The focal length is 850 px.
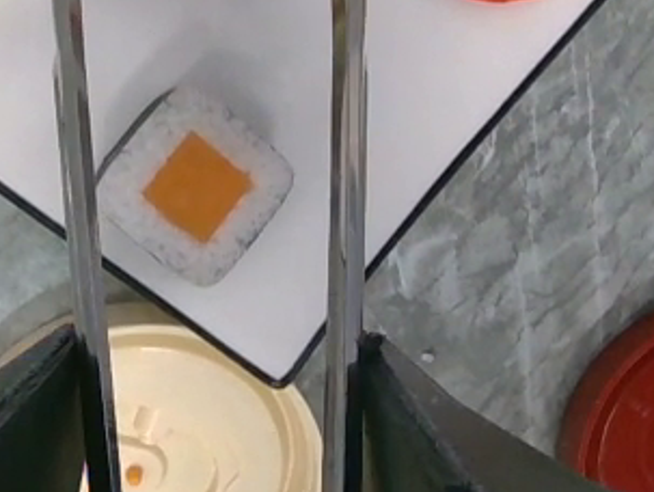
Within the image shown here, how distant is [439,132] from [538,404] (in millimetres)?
118

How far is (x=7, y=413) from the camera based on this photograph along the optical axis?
0.10 meters

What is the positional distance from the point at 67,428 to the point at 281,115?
0.415 ft

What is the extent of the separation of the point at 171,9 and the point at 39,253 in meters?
0.08

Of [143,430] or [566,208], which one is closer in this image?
[143,430]

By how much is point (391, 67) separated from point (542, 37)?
1.74 inches

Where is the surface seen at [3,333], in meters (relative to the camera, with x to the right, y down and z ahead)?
(-0.096, 0.026, 0.243)

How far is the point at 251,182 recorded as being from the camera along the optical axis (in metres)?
0.21

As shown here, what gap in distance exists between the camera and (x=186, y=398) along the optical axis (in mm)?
259

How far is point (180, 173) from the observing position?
20.7 cm

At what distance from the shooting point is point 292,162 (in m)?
0.24

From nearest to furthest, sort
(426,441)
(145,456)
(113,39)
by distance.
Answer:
1. (426,441)
2. (113,39)
3. (145,456)

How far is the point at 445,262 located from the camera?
278mm

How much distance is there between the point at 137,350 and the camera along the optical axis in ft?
0.81

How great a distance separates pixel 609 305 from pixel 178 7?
181mm

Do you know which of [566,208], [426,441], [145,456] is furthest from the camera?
[566,208]

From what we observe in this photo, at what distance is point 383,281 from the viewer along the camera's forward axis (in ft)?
0.90

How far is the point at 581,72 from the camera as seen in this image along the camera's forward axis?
0.27 meters

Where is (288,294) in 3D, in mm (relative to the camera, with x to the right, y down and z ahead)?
(-11, 14, 241)

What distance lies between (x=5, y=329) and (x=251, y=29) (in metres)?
0.11

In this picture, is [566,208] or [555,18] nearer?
[555,18]

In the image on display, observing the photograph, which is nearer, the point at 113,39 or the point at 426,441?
the point at 426,441

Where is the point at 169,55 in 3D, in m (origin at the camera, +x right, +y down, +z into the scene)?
(-0.042, -0.050, 0.220)
